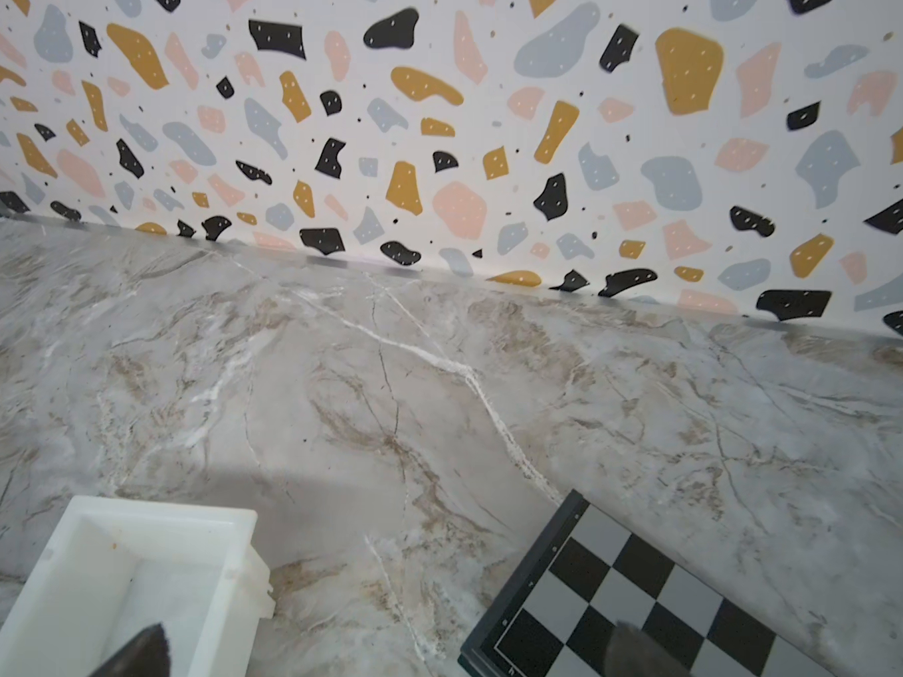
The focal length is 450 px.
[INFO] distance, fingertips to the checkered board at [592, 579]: 21.7 centimeters
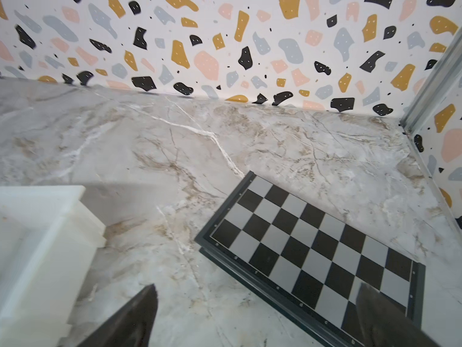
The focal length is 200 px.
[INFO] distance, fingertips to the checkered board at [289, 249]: 15.3 centimeters
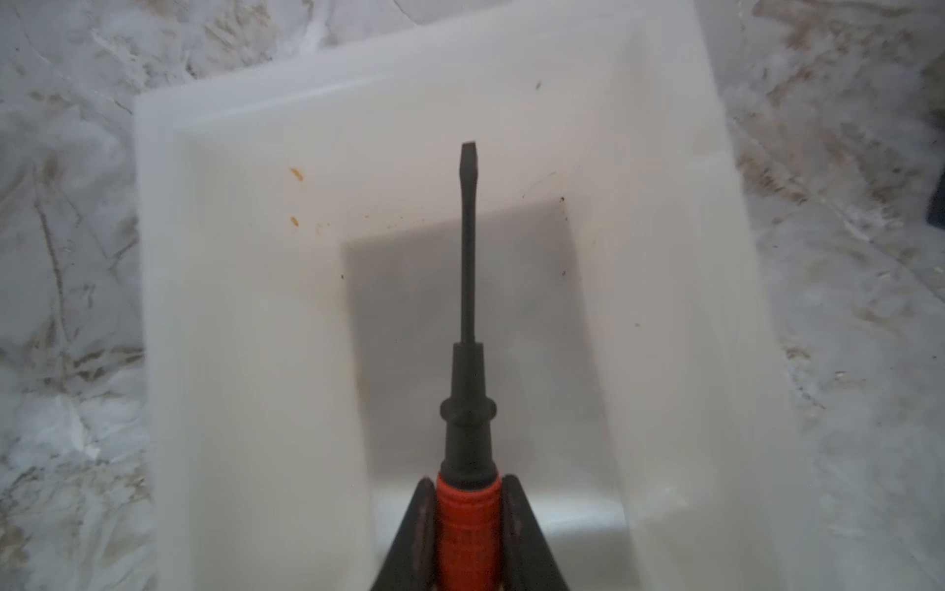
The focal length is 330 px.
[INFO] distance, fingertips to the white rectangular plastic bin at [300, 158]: 9.3 centimeters
